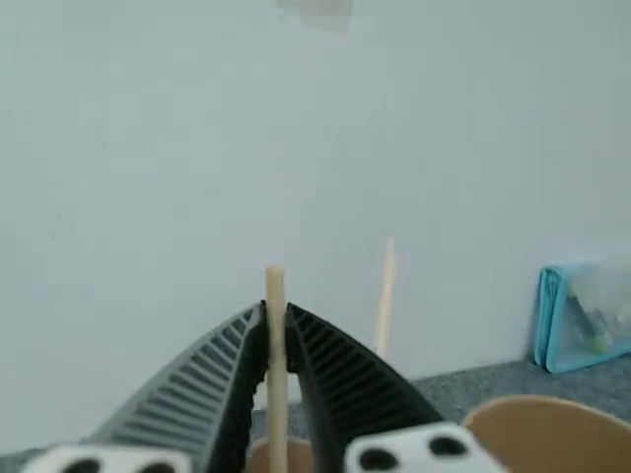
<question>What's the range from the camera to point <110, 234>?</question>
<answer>319 millimetres</answer>
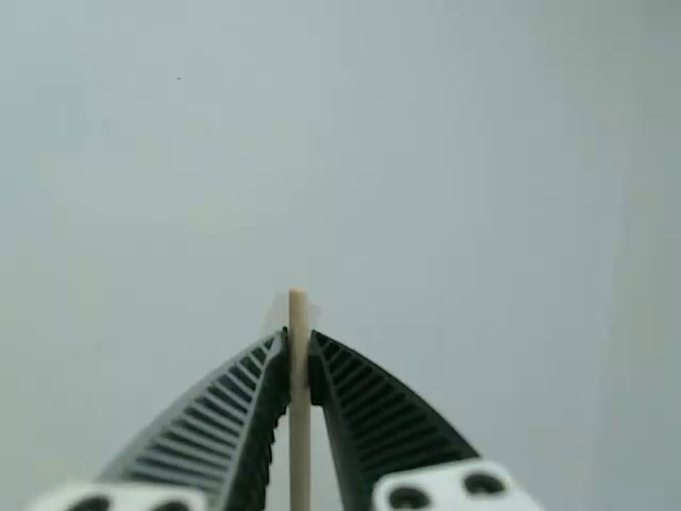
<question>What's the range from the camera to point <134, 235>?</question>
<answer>401 millimetres</answer>
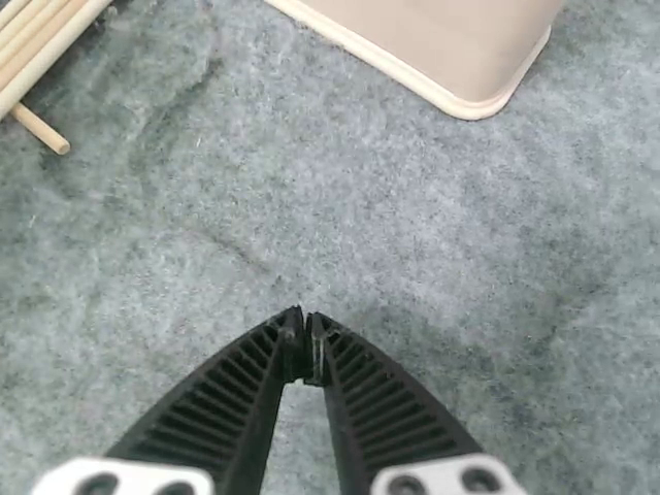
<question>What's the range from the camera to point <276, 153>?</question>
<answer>176 millimetres</answer>
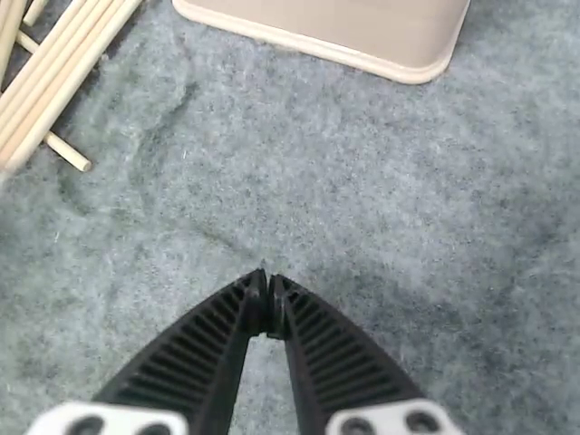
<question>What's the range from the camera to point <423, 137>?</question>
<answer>182 millimetres</answer>
